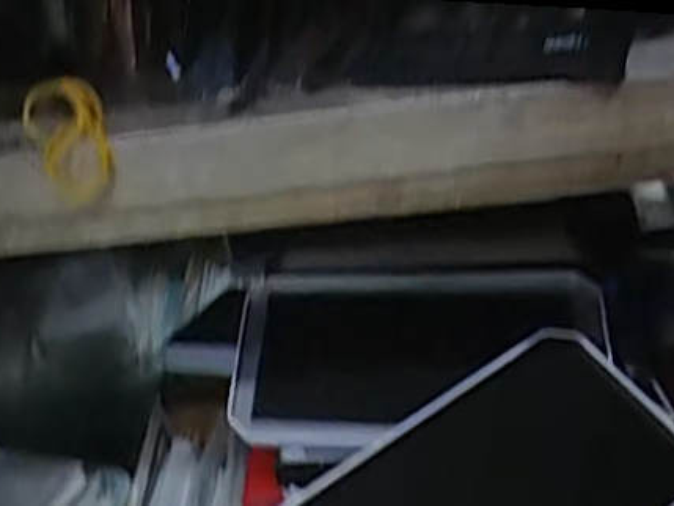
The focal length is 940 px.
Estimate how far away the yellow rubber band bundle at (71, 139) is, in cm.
31.1
